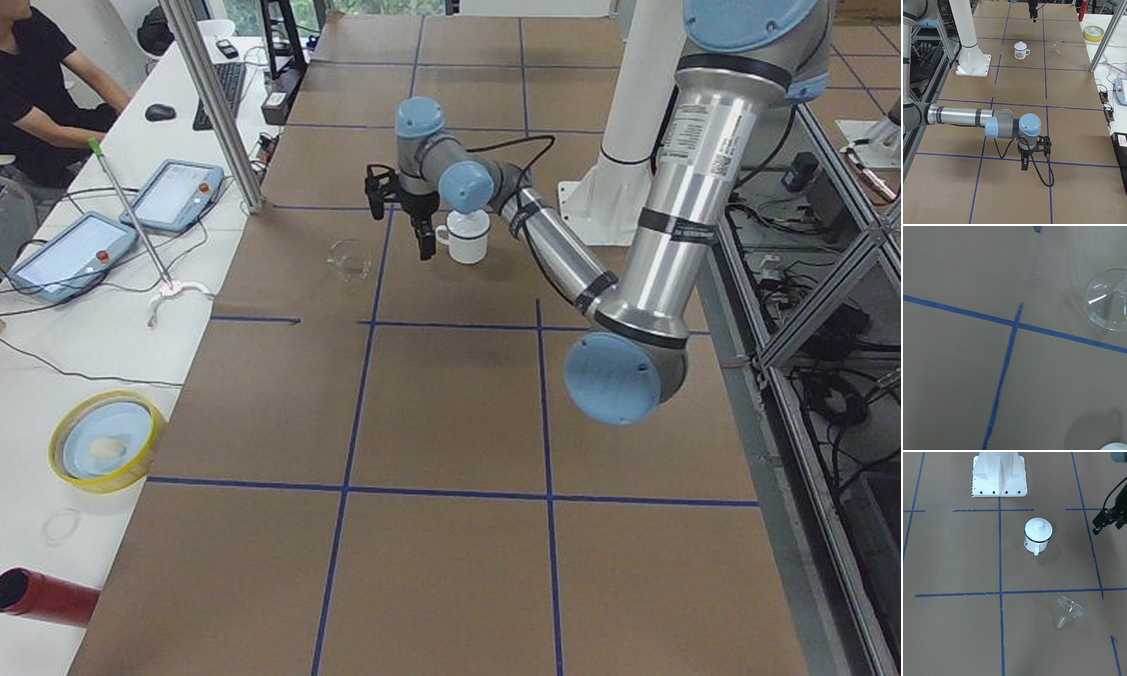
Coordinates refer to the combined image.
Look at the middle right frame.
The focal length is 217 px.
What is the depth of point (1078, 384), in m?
0.397
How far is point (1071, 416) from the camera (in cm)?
39.3
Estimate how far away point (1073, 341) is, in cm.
40.0
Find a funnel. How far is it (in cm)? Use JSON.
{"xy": [1118, 298], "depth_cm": 41.5}
